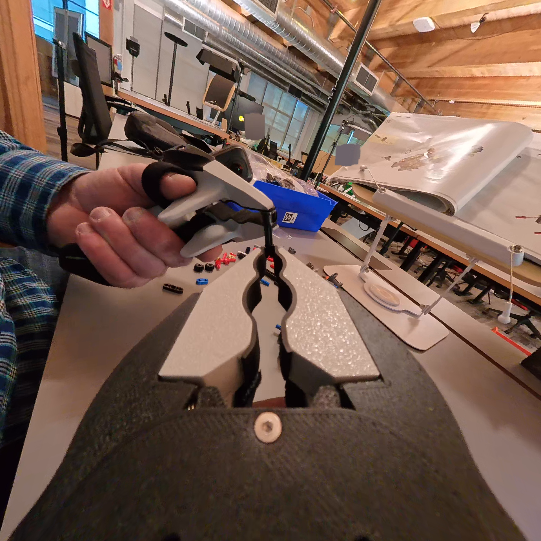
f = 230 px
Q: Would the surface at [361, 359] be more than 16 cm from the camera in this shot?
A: no
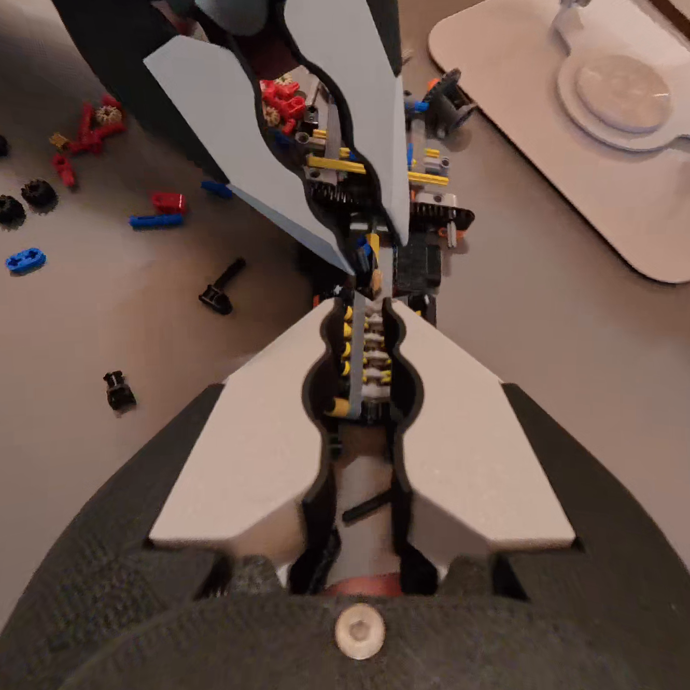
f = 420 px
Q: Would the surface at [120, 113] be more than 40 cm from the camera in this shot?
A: no
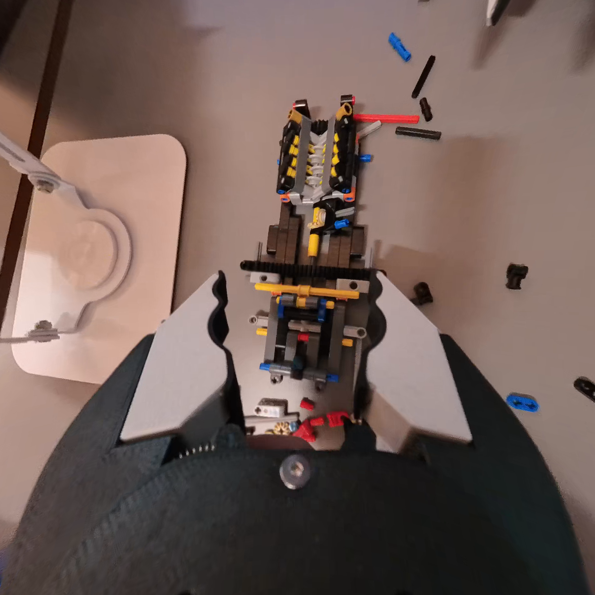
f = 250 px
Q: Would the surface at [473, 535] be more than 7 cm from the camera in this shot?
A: no
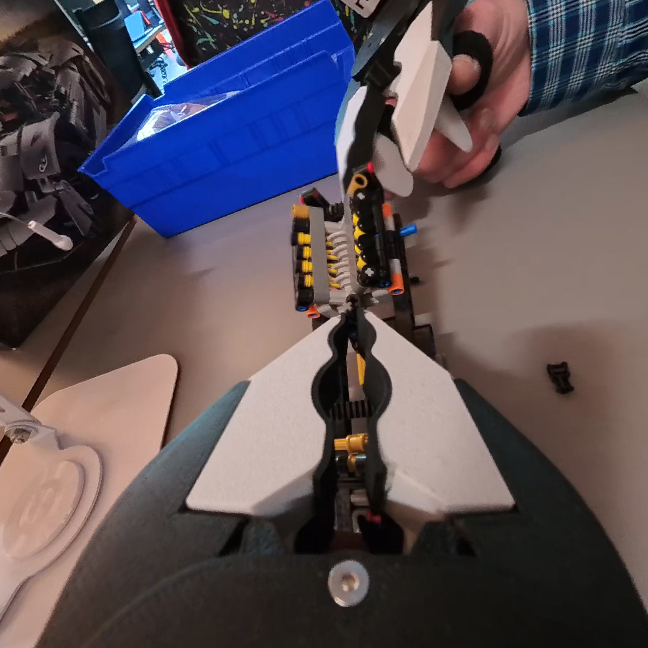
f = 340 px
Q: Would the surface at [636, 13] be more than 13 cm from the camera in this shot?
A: yes
